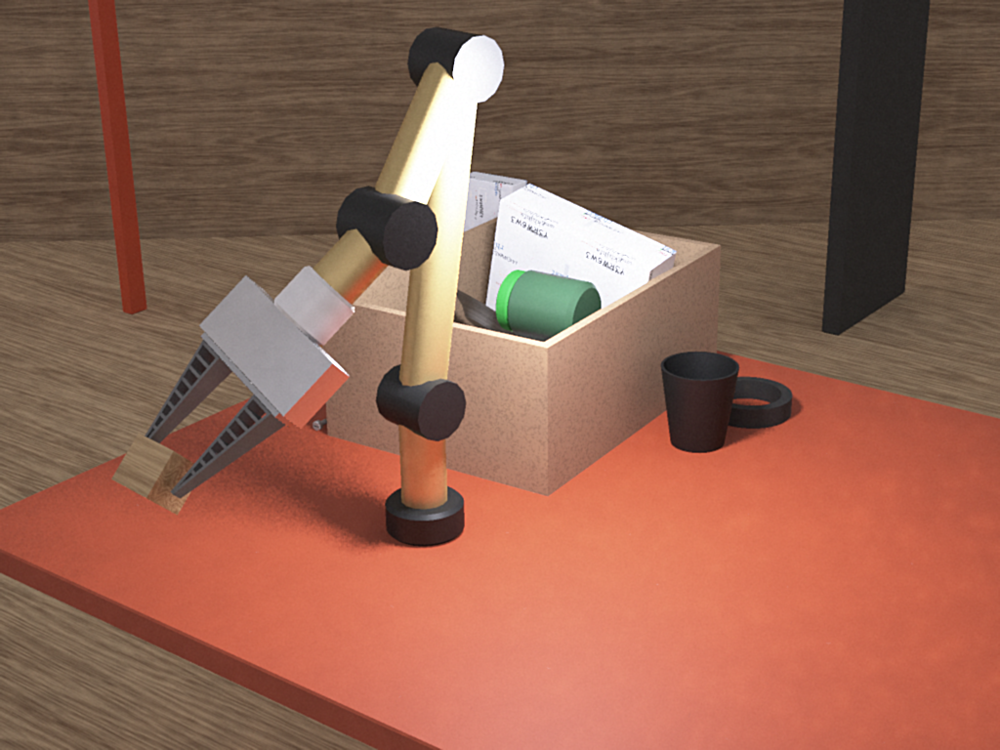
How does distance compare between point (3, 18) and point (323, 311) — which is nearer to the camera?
point (323, 311)

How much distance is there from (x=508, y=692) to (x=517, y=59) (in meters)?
3.413

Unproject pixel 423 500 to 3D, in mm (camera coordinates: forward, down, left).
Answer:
(1579, 125, 76)

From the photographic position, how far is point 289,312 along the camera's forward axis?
134.9 cm

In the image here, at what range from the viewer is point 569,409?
66.28 inches

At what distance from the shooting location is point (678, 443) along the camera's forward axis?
1.782 metres

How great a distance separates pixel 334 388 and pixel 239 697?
4.144 feet

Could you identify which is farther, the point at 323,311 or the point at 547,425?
the point at 547,425

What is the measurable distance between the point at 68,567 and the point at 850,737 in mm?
765

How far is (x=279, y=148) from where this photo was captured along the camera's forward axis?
15.168 feet

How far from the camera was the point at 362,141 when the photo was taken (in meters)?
4.622

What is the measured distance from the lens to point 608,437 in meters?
1.774

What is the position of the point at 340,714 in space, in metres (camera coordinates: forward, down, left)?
(1.333, 0.286, 0.134)

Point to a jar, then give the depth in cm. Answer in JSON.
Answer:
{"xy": [544, 303], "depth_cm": 173.3}

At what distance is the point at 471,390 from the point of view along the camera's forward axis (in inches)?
66.61

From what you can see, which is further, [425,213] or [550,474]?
[550,474]

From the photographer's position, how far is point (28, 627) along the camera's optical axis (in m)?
2.681

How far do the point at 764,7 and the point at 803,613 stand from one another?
10.975ft
